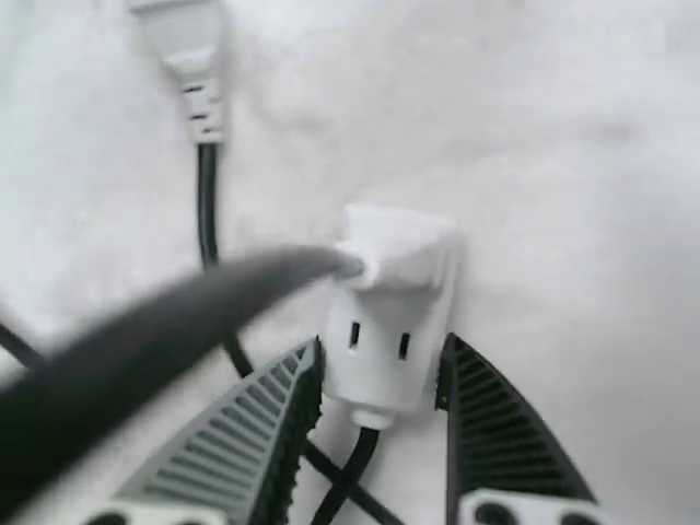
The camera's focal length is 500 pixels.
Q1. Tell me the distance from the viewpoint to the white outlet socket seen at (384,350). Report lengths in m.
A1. Roughly 0.119 m.

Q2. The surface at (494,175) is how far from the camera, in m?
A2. Roughly 0.117 m.

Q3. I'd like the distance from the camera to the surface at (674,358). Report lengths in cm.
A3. Roughly 11.7 cm.

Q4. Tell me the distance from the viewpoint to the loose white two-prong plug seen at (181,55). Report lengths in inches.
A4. Roughly 4.8 in.

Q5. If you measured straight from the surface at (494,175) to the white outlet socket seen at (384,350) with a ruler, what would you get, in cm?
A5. Roughly 4.9 cm.

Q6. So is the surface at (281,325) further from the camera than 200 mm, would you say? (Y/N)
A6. N.

